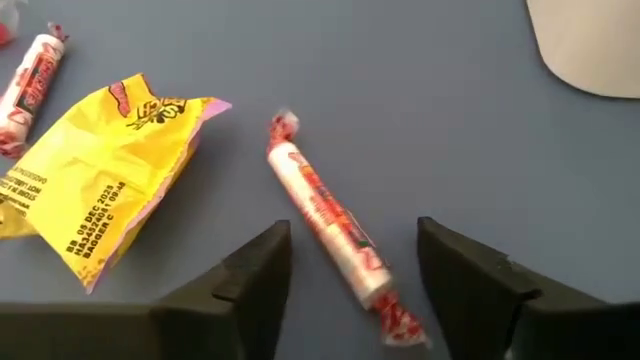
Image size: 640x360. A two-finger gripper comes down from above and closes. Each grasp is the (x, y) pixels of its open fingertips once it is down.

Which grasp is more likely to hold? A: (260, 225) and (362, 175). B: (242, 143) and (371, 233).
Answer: A

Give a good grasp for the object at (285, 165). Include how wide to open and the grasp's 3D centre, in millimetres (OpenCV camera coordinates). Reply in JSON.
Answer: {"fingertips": [[263, 220], [356, 176]], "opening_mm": 37, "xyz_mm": [-4, 5, 117]}

